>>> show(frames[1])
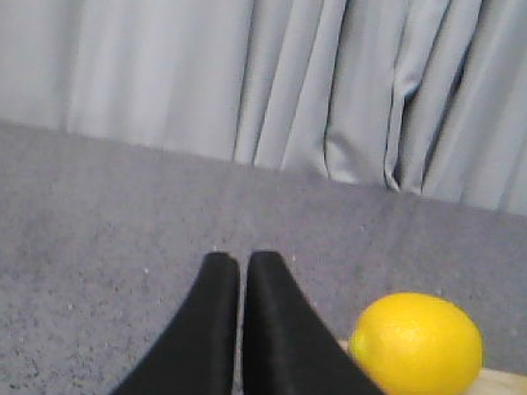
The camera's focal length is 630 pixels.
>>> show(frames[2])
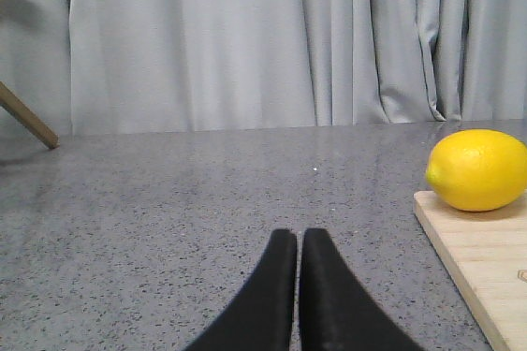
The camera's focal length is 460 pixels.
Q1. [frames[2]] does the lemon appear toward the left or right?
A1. Right

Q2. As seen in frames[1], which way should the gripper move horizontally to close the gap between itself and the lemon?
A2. Right

